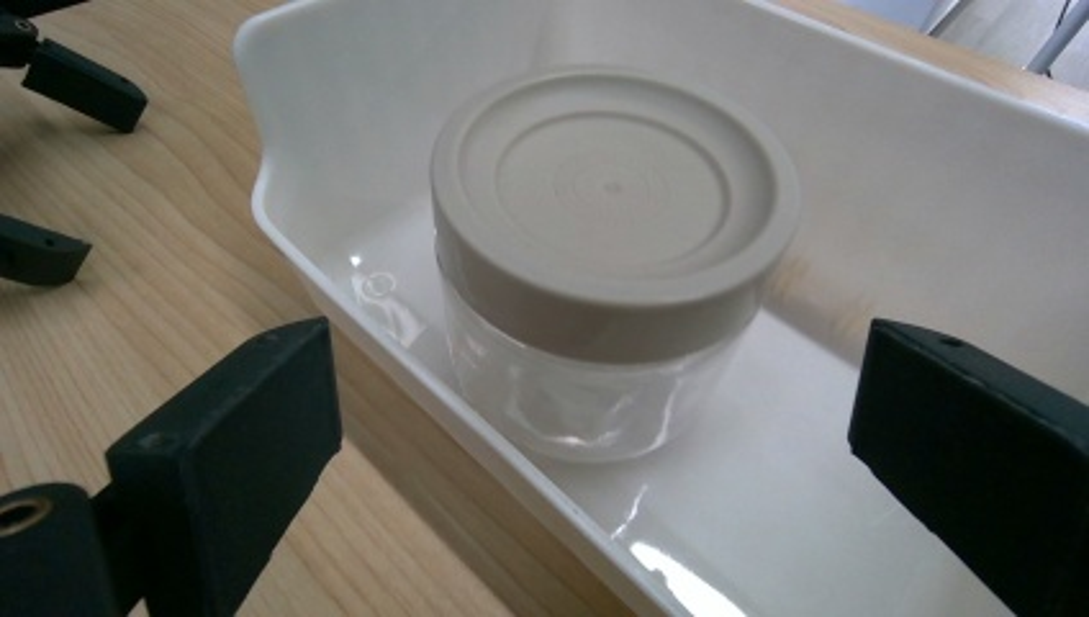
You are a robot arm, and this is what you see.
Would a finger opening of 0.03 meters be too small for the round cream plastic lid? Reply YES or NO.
YES
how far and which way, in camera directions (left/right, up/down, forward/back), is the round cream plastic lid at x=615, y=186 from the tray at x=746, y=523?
Left by 0.043 meters; up by 0.090 meters; back by 0.037 meters
